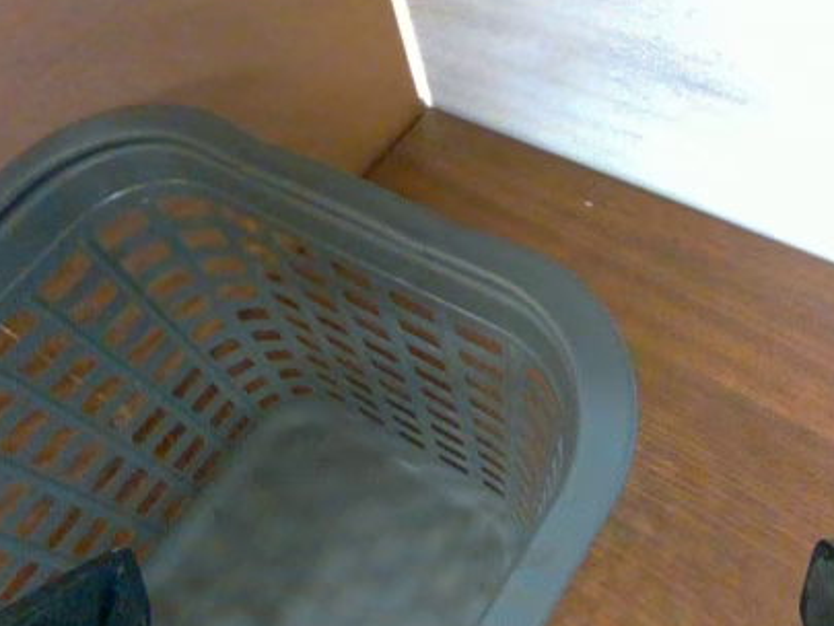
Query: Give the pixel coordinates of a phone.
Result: I can't spot any phone.
Query: At which pixel can you see the grey slatted basket, and how far away, in mm?
Result: (581,386), 213 mm
